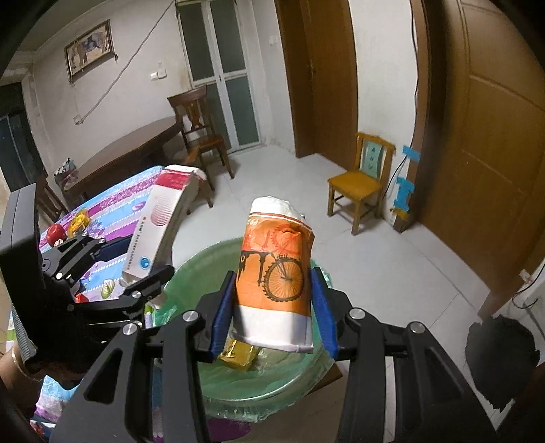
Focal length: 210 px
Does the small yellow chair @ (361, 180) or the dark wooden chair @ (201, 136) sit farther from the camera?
the dark wooden chair

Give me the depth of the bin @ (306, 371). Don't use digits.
seven inches

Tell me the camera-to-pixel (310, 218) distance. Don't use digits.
fifty-five inches

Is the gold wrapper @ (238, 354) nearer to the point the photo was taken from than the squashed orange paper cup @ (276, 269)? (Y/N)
N

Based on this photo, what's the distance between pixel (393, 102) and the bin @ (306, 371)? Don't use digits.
forty-seven inches

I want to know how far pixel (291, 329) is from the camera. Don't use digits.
four inches

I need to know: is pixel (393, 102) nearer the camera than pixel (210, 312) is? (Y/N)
N

